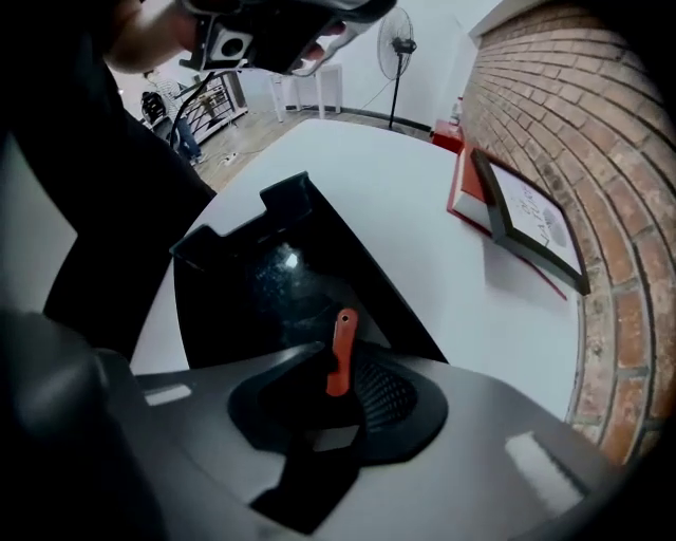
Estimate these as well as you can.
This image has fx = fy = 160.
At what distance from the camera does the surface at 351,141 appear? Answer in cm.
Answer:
The camera is 22.0 centimetres from the surface at 351,141.
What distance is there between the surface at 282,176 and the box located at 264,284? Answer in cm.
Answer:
roughly 14.6 centimetres
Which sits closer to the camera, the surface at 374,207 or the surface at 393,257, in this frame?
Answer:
The surface at 393,257, by the look of it.
